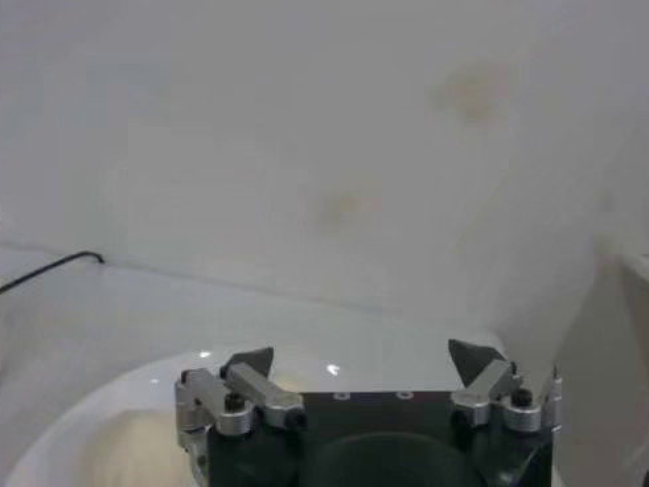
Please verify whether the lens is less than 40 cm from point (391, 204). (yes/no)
no
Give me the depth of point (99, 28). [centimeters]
56.5 cm
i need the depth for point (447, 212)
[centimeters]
57.8 cm
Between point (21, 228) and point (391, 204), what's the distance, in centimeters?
56.0 cm
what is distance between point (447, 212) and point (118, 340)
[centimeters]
43.9 cm
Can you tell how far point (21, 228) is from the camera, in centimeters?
67.8 cm
